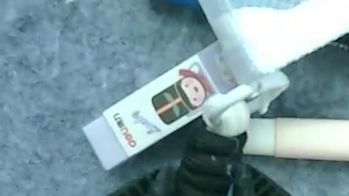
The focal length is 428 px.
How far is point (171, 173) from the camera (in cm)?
12.3
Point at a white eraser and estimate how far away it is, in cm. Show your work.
Pixel: (157, 117)
Edges: (94, 148), (224, 68)
Span in the image = √((224 − 94)² + (148 − 68)²) = 153 px
Physical span ≈ 4.7 cm
Distance from the camera = focal length × physical span ÷ span in the image = 428 × 4.7 ÷ 153 = 13.1 cm
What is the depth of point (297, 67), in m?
0.13
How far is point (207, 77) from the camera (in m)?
0.12
